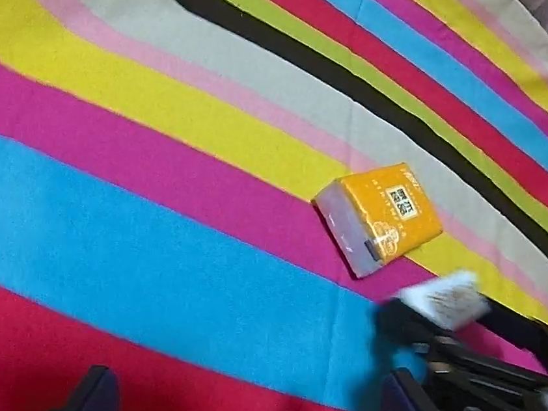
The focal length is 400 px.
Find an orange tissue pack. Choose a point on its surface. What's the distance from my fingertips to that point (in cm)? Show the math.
Where the fingertips would meet: at (246, 365), depth ~ 13.1 cm
Orange tissue pack: at (385, 216), depth ~ 20.4 cm
Forward = object depth - fingertip depth = 20.4 - 13.1 = 7.3 cm
Right of the fingertips ~ 7.4 cm
Down from the fingertips ~ -5.8 cm
Total distance = sqrt(forward**2 + right**2 + down**2) = sqrt(7.3**2 + 7.4**2 + (-5.8)**2) = 11.9 cm
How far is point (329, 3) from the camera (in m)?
0.352
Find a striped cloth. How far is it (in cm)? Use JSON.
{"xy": [60, 138], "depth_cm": 17.0}
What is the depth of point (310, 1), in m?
0.336
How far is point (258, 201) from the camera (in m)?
0.207
